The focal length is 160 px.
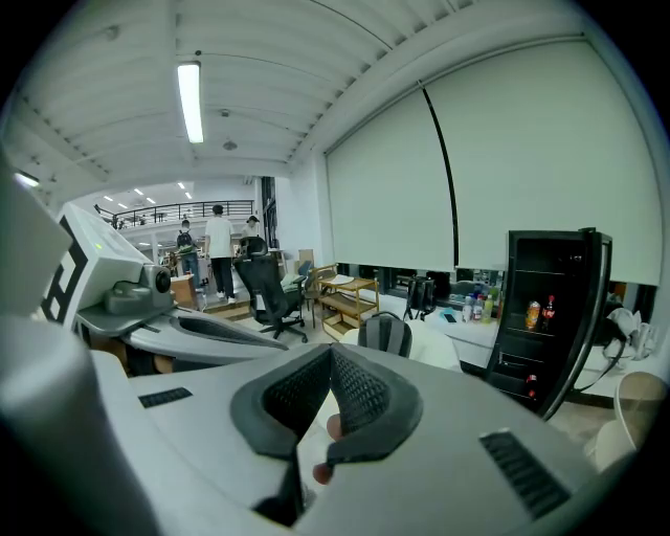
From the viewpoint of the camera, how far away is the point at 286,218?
136.52 inches

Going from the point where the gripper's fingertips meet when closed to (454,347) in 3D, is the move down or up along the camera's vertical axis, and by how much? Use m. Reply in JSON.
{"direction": "down", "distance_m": 0.386}

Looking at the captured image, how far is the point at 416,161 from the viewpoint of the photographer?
118.0 cm

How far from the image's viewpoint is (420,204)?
124.2cm

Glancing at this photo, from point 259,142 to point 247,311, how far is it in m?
2.709

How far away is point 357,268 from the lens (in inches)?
105.90

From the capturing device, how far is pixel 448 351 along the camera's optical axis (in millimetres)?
659

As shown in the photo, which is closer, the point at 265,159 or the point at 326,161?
the point at 326,161

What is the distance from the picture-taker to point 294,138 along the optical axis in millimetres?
2161

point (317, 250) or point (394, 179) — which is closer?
point (394, 179)

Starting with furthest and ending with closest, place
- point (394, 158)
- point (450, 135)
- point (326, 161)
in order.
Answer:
1. point (326, 161)
2. point (394, 158)
3. point (450, 135)

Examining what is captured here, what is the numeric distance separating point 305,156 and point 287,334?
2.740 meters

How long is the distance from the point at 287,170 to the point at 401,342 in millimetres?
3494

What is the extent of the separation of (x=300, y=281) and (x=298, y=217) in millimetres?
1680

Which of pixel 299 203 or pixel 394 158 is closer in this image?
pixel 394 158

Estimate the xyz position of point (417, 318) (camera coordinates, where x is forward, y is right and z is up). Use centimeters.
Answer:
(118.4, 68.8, -45.0)

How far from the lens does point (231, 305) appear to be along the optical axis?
2301mm

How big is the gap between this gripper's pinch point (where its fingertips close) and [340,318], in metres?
1.884

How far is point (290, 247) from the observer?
3.459 m

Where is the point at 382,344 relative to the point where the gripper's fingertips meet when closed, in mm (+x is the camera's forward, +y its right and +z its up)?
(623, 253, -353)

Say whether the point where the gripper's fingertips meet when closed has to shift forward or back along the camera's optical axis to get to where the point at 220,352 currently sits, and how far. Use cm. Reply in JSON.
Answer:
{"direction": "back", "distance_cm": 2.6}

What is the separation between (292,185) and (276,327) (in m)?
2.630

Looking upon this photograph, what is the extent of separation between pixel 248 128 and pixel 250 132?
0.103 metres

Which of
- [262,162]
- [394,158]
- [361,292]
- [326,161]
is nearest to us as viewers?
[394,158]

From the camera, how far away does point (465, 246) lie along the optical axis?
99.5 cm

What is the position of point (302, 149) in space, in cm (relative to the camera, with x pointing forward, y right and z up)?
(232.5, -53.7, 195.5)

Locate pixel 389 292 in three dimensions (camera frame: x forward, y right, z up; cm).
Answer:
(178.6, 65.9, -33.2)
